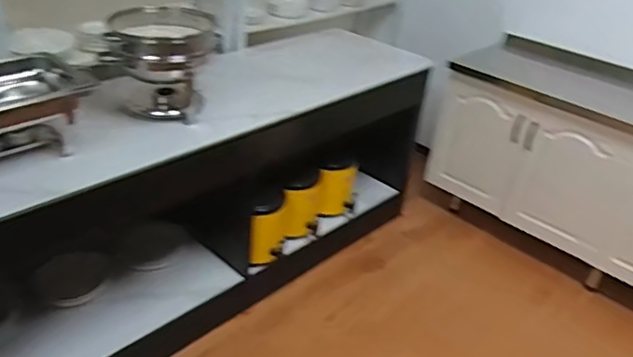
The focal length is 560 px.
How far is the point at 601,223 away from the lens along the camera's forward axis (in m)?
2.327

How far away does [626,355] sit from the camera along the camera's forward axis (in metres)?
2.283

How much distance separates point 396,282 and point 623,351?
3.049 feet

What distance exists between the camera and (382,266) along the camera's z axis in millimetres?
2424

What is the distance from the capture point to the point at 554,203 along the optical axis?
240.9cm

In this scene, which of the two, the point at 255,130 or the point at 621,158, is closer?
the point at 255,130

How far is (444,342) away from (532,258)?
0.723 metres

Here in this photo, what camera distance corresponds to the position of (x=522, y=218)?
251.3 cm

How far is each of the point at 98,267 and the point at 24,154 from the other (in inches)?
24.11

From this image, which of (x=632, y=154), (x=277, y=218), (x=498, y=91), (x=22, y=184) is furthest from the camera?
(x=498, y=91)

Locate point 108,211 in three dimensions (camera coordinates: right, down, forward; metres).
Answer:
(-0.549, 0.086, 1.443)

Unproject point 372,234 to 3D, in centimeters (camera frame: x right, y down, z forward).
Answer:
(25.9, 26.1, 263.6)

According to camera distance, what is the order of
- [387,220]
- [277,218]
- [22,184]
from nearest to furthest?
[22,184] < [277,218] < [387,220]

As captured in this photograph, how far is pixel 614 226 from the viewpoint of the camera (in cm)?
229.9

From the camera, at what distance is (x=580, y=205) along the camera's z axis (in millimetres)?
2361

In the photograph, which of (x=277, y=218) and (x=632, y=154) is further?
(x=632, y=154)

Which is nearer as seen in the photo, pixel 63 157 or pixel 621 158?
pixel 63 157

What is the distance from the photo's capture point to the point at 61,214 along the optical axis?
130.6cm

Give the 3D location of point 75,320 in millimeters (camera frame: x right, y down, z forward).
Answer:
(-758, 446, 1728)

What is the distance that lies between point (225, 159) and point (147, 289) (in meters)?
0.577

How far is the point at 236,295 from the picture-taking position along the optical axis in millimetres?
2010

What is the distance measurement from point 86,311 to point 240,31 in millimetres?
1284

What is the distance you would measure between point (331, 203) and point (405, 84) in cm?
61.3
